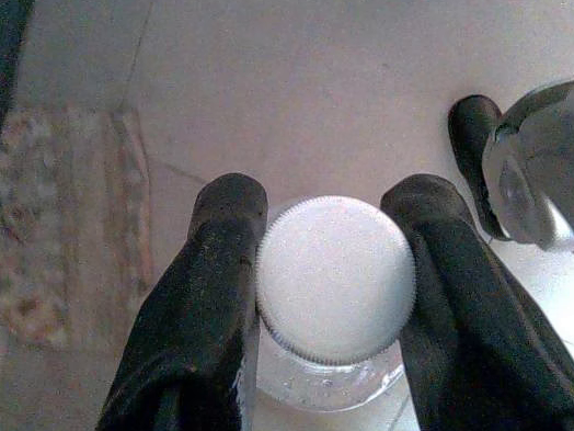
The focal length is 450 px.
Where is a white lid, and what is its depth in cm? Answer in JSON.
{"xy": [336, 271], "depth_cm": 7.3}
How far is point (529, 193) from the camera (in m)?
0.28
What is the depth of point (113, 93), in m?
0.66
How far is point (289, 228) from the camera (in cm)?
7.6
